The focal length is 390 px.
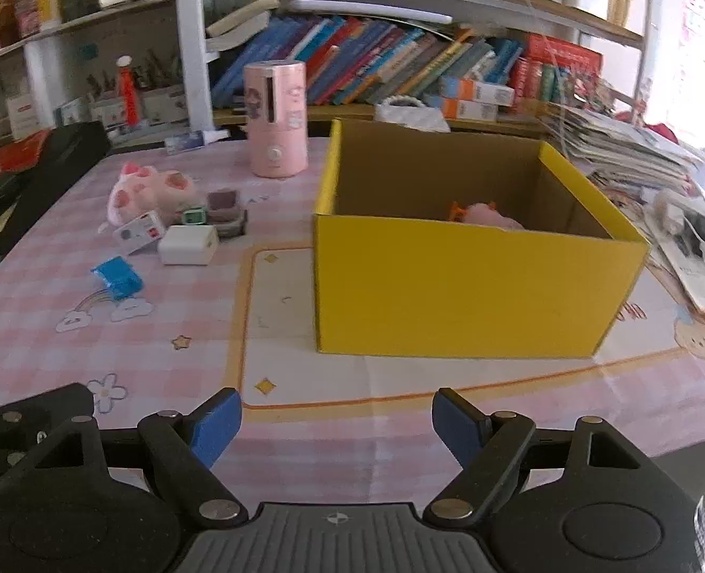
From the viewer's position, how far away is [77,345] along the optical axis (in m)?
0.288

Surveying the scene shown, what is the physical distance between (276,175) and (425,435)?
0.425 m

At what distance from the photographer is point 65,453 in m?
0.063

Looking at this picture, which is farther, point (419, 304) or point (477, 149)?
point (477, 149)

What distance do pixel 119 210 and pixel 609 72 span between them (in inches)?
47.41

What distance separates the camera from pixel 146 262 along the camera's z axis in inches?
15.18

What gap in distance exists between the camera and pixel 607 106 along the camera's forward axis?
73.0 cm

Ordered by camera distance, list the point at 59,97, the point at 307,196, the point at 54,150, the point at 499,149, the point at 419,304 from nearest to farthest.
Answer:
the point at 419,304, the point at 499,149, the point at 307,196, the point at 54,150, the point at 59,97

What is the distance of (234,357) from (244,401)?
0.144ft

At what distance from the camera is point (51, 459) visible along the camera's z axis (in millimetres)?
58

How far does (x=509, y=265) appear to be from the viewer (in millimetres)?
242

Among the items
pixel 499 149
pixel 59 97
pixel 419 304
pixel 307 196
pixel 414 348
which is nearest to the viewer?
pixel 419 304

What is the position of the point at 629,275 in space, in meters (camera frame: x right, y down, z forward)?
(0.209, -0.010, 0.245)

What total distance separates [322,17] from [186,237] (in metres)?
0.564

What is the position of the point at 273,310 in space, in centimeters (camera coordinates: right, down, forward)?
(-6.8, 2.1, 33.8)

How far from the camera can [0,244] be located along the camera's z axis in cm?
43.6

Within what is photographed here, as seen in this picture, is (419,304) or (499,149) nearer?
(419,304)

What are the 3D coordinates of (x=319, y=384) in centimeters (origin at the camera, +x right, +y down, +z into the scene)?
(-2.3, 7.0, 27.9)

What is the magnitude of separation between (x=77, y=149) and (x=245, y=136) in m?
0.337

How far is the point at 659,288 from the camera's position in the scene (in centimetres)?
39.4

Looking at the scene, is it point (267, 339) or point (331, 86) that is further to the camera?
point (331, 86)

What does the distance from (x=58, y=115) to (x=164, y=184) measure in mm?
643

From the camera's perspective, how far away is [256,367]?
288 millimetres
